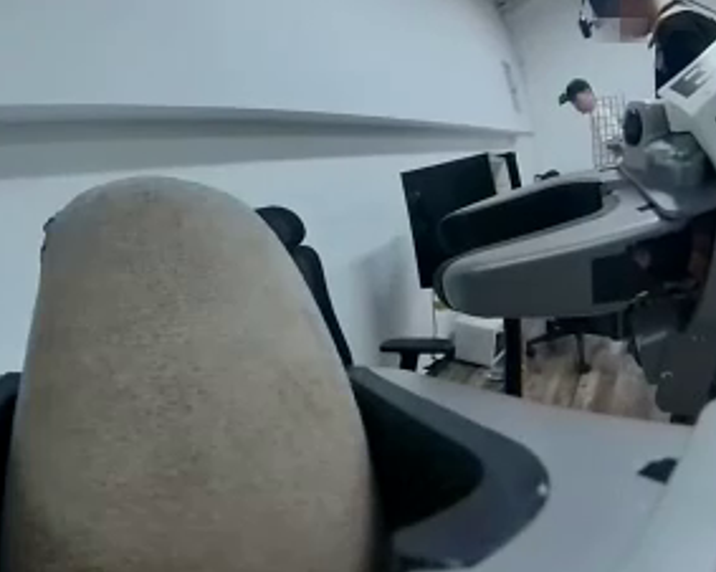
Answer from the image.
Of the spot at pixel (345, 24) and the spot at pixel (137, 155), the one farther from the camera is the spot at pixel (345, 24).
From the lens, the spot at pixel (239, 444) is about 7 cm away.
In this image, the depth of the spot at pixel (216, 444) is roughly 7 cm.
